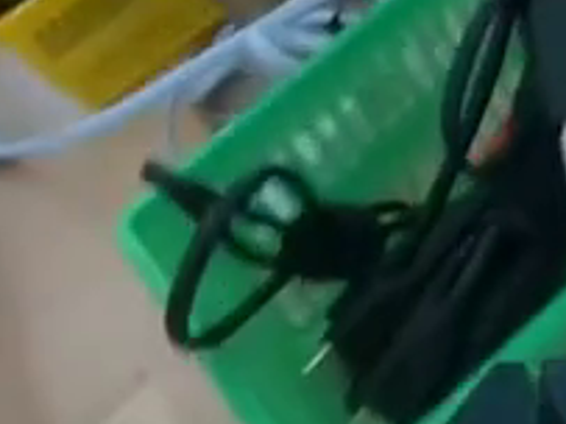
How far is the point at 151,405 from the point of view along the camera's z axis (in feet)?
0.869

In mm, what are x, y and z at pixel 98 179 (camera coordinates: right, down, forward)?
(-70, -12, 380)

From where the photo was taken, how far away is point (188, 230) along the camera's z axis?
8.36 inches

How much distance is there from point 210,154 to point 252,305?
0.044 m

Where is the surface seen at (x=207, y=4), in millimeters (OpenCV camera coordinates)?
(-29, -86, 394)

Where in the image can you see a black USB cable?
(500,213)

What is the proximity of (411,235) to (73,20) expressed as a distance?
0.234 metres

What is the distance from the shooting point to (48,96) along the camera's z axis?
469mm

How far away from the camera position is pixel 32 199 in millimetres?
400

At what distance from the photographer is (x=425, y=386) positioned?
167 mm

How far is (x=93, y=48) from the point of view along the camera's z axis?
1.272ft

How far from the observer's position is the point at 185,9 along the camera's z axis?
0.392 m

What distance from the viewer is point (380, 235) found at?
19.3 centimetres

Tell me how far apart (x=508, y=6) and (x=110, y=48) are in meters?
0.239
